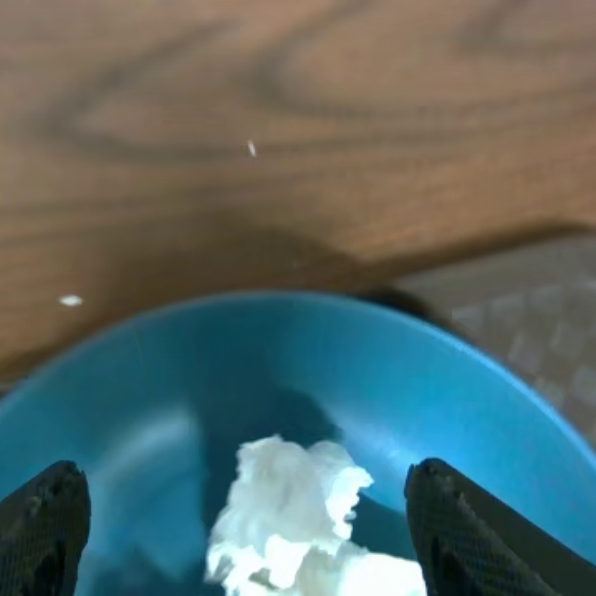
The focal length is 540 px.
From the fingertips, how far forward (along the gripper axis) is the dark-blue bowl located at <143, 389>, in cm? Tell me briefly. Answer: Something like 7.1 centimeters.
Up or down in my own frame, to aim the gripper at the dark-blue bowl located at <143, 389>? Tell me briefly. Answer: It's down.
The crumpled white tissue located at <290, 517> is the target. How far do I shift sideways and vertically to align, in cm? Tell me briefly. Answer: I'd say 1.3 centimeters to the right and 4.6 centimeters down.
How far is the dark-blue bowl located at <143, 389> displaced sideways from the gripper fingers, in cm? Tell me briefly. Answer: About 3.1 centimeters to the left.
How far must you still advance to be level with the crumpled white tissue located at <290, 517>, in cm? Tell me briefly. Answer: Roughly 3.5 centimeters ahead of the tips.
